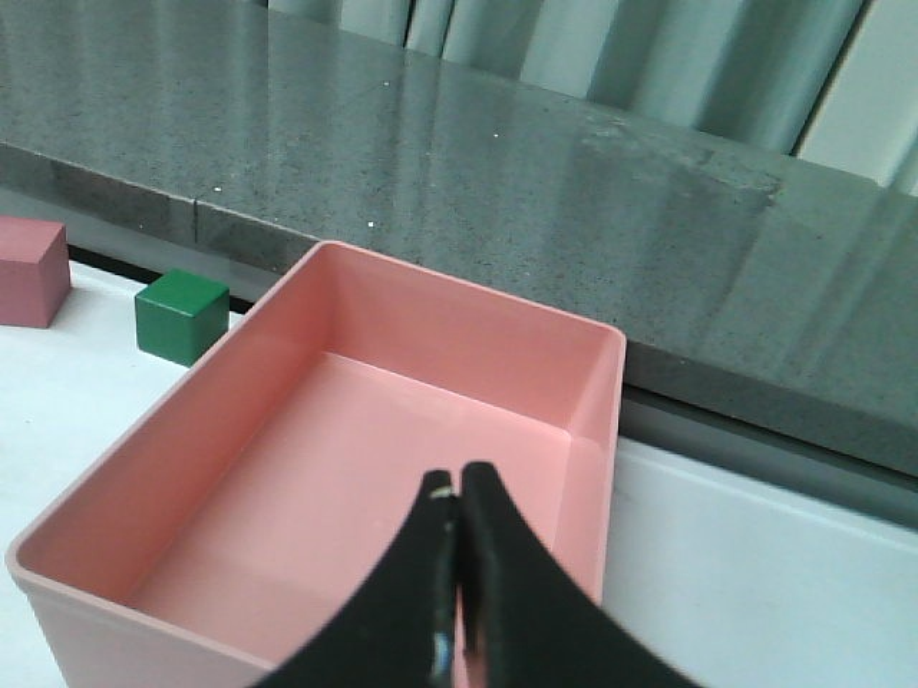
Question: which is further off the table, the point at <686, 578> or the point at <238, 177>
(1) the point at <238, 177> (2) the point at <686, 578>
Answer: (1)

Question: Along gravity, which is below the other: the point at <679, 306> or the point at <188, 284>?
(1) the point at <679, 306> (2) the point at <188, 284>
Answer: (2)

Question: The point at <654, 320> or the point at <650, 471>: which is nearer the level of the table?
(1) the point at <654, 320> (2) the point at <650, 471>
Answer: (2)

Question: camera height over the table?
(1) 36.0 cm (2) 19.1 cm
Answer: (1)

